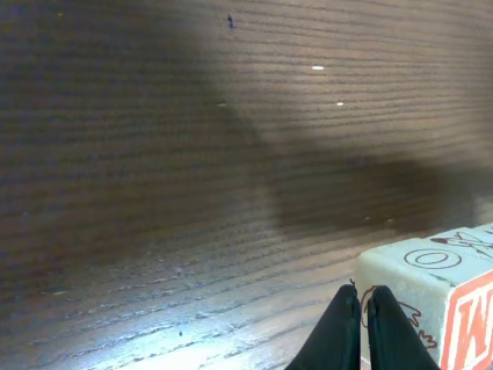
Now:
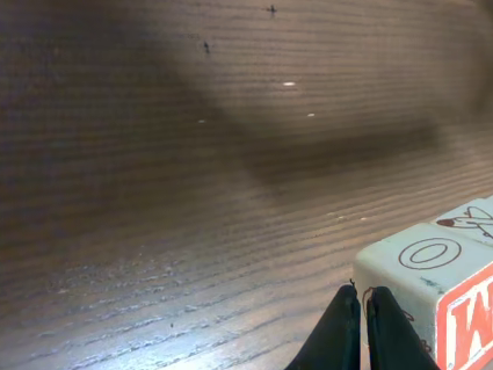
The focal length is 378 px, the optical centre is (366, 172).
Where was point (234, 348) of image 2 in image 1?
[248, 360]
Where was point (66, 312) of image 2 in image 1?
[62, 317]
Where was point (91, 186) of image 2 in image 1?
[94, 173]
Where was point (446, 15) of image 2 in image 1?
[483, 3]
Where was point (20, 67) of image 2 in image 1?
[16, 31]
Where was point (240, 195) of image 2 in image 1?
[261, 189]
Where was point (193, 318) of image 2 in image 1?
[204, 326]
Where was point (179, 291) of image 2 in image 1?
[190, 295]
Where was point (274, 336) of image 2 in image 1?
[291, 347]
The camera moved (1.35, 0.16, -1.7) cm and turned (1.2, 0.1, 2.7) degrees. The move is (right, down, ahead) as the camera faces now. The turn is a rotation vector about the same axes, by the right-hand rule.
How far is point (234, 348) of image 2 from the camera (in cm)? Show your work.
Match in image 1: (248, 360)
Lens distortion: small
With the camera's turn undone = (248, 360) rotated by (-1.2, -0.1, -2.7) degrees = (255, 376)
Disparity in y = 376 - 348 = 28 px
Pixels from centre = 376 - 172 = 204 px
Depth = (focal length × move down - pixels from centre × move ahead) / disparity = (378 × 0.16 - 204 × (-1.7)) / 28 = (60.48 - (-346.8)) / 28 = 407.28 / 28 = 14.5 cm
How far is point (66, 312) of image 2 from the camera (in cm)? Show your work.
Match in image 1: (62, 317)
Lens distortion: small
With the camera's turn undone = (62, 317) rotated by (-1.2, -0.1, -2.7) degrees = (66, 341)
Disparity in y = 341 - 312 = 29 px
Pixels from centre = 341 - 172 = 169 px
Depth = (focal length × move down - pixels from centre × move ahead) / disparity = (378 × 0.16 - 169 × (-1.7)) / 29 = (60.48 - (-287.3)) / 29 = 347.78 / 29 = 12.0 cm
